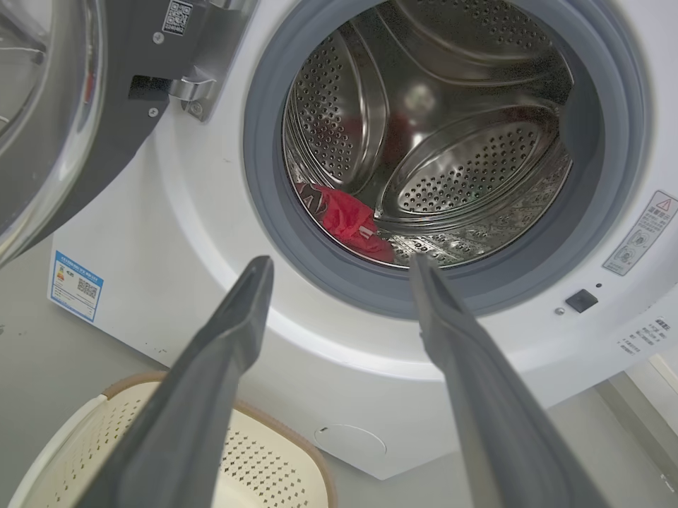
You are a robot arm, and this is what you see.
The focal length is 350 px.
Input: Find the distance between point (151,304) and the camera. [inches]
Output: Maybe 18.0 in.
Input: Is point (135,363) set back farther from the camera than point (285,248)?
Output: Yes
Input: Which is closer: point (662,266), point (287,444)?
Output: Point (662,266) is closer to the camera.
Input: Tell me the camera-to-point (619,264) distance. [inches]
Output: That's 12.3 in.
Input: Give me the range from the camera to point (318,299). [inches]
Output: Close to 16.4 in.
